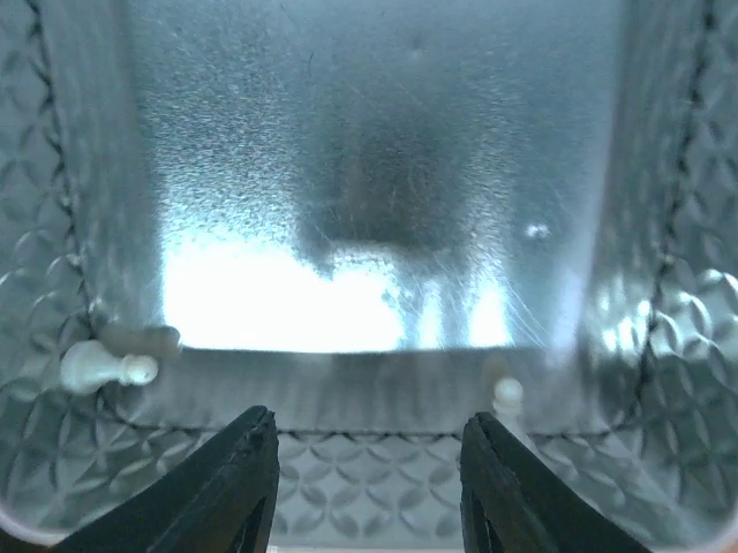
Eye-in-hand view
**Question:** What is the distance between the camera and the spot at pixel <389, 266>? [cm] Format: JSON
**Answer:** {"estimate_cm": 13}

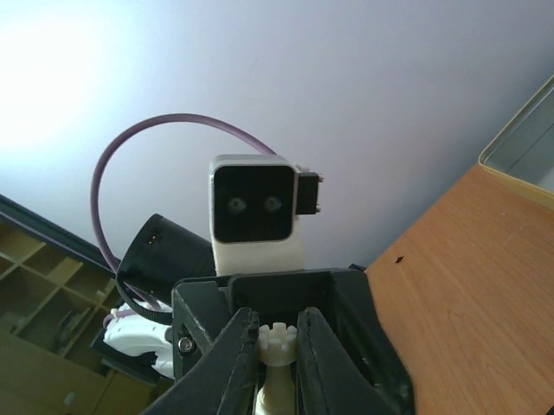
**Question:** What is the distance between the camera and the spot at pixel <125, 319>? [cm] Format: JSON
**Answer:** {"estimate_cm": 42}

